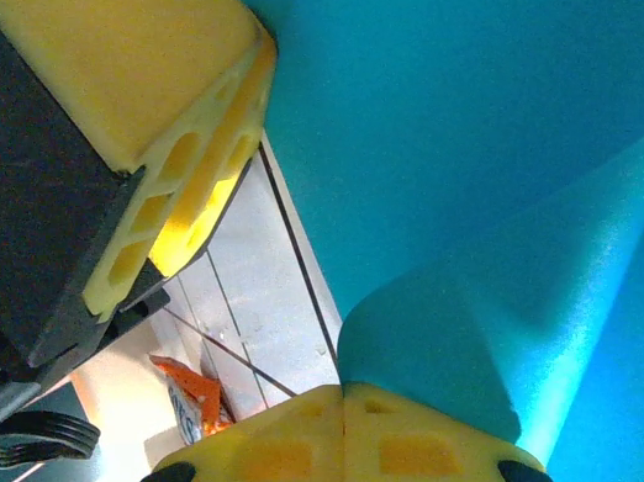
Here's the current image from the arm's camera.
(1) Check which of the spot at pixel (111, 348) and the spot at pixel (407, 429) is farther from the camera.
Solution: The spot at pixel (111, 348)
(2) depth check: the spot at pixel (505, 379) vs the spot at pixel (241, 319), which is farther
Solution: The spot at pixel (241, 319)
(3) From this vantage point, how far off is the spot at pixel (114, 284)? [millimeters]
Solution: Around 89 mm
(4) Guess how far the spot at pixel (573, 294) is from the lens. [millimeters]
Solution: Around 64 mm
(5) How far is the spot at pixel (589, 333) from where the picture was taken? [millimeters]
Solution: Around 65 mm
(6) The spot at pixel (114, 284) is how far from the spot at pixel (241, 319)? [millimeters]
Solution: Around 136 mm
